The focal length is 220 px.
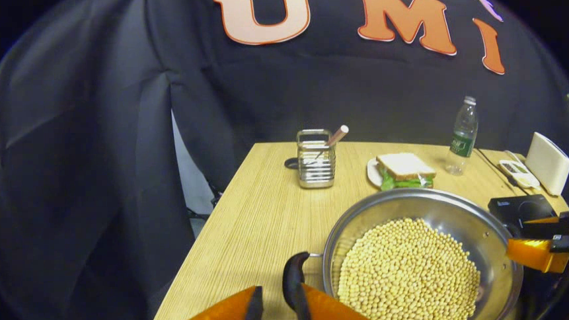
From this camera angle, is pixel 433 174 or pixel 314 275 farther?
pixel 433 174

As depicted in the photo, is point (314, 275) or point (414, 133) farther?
point (414, 133)

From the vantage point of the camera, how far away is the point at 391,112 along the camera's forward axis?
1.917 ft

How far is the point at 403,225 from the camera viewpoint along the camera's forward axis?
263 mm

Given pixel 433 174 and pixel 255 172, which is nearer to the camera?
pixel 433 174

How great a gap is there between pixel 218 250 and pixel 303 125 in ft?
1.707

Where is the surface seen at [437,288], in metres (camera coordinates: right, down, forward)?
(0.185, 0.161, 0.153)

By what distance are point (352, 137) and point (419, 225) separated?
1.466ft

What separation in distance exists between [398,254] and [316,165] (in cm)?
23.2

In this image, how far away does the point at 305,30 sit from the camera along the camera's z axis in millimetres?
520

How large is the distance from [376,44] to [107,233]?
0.956 metres

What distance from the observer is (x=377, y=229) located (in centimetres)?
26.4

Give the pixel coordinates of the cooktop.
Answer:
(521, 207)

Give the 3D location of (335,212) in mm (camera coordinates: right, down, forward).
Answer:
(87, 99, 339)

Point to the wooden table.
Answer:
(264,220)

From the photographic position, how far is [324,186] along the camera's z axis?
403mm

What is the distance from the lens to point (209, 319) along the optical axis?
0.072 metres

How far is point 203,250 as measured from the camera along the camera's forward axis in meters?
0.271

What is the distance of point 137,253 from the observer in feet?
1.540

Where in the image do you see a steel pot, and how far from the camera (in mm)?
(423, 197), 261 mm
